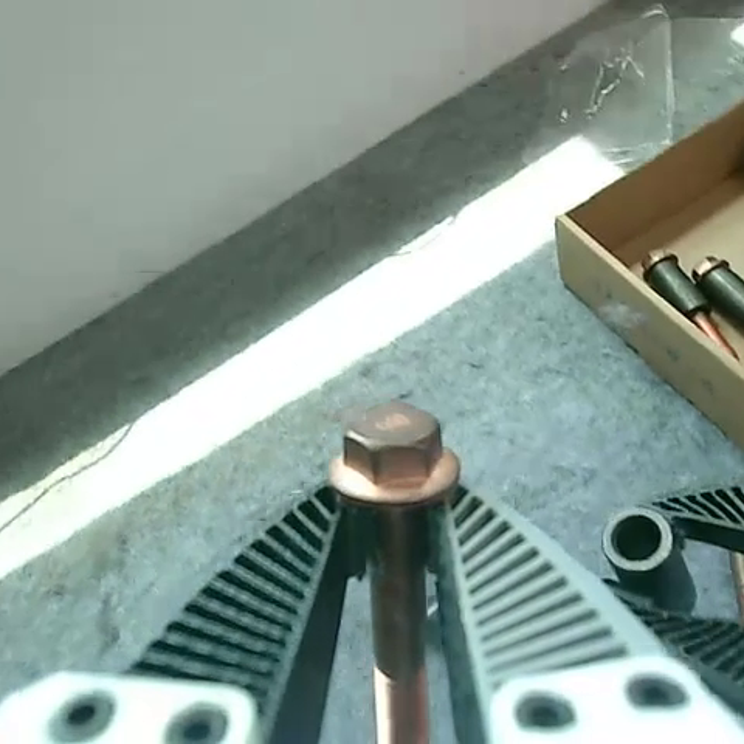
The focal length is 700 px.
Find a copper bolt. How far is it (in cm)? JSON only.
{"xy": [396, 468], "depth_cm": 11.4}
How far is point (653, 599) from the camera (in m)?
0.18
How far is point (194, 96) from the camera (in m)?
0.44
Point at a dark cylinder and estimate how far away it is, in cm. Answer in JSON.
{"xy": [640, 546], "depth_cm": 18.5}
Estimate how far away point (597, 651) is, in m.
0.08
